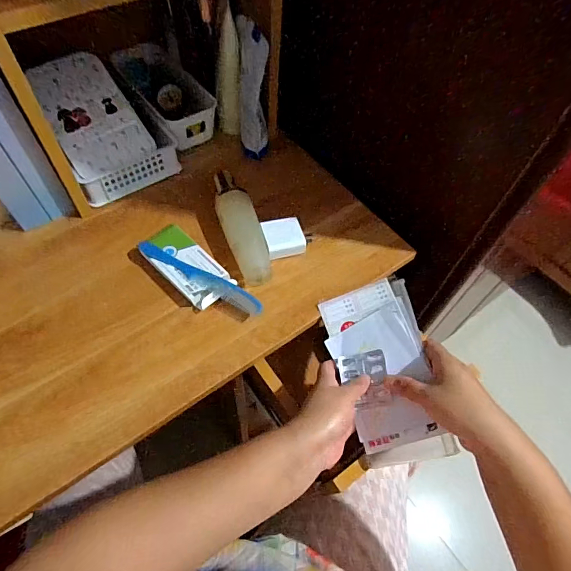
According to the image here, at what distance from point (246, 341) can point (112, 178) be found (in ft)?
0.984

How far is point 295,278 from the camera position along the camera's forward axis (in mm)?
516

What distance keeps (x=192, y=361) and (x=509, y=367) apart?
48.66 inches

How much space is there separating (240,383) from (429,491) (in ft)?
2.556

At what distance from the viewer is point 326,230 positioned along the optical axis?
571mm

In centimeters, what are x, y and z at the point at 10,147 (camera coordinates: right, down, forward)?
(-31.3, -15.5, 45.9)

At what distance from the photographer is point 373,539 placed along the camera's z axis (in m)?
0.511

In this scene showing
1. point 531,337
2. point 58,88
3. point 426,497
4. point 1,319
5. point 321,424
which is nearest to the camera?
point 321,424

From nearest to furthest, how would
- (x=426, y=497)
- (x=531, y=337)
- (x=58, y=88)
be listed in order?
1. (x=58, y=88)
2. (x=426, y=497)
3. (x=531, y=337)

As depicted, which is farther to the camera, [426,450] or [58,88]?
[58,88]

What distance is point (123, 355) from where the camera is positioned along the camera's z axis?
18.01 inches

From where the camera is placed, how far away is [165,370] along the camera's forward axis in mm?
447

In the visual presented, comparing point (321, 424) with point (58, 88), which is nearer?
point (321, 424)

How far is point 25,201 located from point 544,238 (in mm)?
1328

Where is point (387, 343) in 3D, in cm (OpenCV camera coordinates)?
(11.6, 6.8, 45.4)

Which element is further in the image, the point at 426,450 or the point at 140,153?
the point at 140,153

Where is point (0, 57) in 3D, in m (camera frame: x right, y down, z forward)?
(-0.264, -0.209, 0.377)

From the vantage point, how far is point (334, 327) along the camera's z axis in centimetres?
48.8

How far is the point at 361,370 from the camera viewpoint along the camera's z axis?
17.98 inches

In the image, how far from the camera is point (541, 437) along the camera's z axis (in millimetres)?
1301

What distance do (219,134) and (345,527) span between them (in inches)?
23.54

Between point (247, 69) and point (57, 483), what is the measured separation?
54.0 cm

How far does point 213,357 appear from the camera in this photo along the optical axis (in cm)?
45.8
